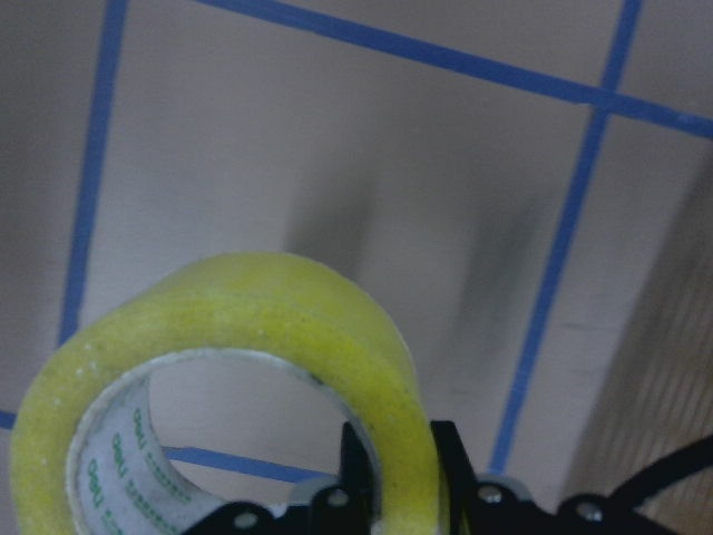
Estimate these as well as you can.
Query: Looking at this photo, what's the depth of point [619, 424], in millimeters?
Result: 292 millimeters.
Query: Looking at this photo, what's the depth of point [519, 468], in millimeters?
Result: 294 millimeters.
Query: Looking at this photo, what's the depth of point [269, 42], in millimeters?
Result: 249 millimeters.
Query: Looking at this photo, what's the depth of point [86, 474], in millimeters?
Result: 136 millimeters.
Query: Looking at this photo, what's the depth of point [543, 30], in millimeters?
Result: 253 millimeters.
